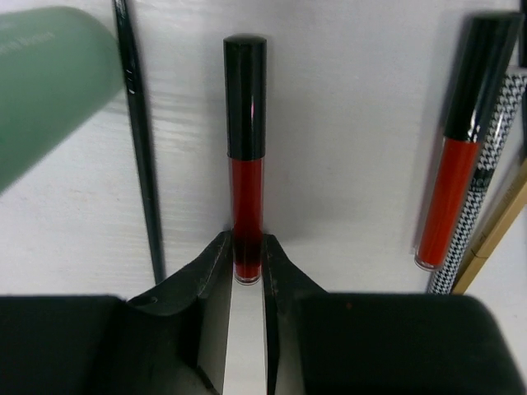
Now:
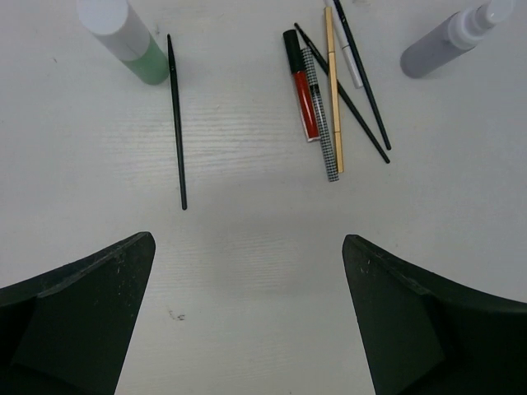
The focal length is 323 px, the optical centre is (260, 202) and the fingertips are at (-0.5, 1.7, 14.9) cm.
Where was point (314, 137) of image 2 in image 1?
[429, 265]
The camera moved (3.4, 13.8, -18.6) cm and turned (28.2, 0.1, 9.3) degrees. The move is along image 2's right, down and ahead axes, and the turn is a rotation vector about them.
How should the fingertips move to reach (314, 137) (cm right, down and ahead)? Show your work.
Match in image 1: (429, 265)
Lens distortion: small
With the camera's turn undone = (429, 265) rotated by (-28.2, -0.1, -9.3) degrees = (493, 425)
Parallax in y = 425 − 137 = 288 px
Pixels from centre = 425 − 202 = 223 px
Depth = (focal length × move down − pixels from centre × move ahead) ÷ parallax = (323 × 13.8 − 223 × (-18.6)) ÷ 288 = (4457.4 − (-4147.8)) ÷ 288 = 8605.2 ÷ 288 = 29.9 cm
Right of the camera = (x − centre x) × depth ÷ focal length = (314 − 260) × 29.9 ÷ 323 = 5.0 cm
Down from the camera = (y − centre y) × depth ÷ focal length = (137 − 202) × 29.9 ÷ 323 = -6.0 cm
From the fingertips = (right, down, depth) − fingertips = (5.0, -6.0, 29.9) − (-0.5, 1.7, 14.9) = (5.5, -7.7, 15.0) cm
Between the fingers? no
